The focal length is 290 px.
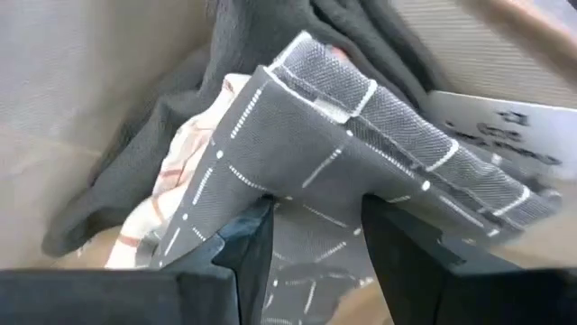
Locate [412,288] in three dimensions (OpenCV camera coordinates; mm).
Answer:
(32, 32, 74)

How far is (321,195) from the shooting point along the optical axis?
0.356 feet

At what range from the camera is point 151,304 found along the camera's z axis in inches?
1.35

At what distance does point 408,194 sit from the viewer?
0.337 ft

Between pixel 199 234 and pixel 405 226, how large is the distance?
0.077m

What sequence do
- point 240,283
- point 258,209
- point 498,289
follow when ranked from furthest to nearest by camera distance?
point 258,209 > point 240,283 > point 498,289

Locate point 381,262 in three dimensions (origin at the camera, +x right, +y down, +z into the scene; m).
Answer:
(0.029, 0.030, 0.090)

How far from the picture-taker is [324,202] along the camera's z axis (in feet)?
0.366

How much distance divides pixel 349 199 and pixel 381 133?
29mm

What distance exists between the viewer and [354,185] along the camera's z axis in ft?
0.340

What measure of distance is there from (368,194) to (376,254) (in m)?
0.022

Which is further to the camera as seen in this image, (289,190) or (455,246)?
(289,190)

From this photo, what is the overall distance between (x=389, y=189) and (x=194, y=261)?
70 mm

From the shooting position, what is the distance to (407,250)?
7.5 centimetres

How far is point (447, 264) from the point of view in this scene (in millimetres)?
62

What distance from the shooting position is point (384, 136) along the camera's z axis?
0.094 m
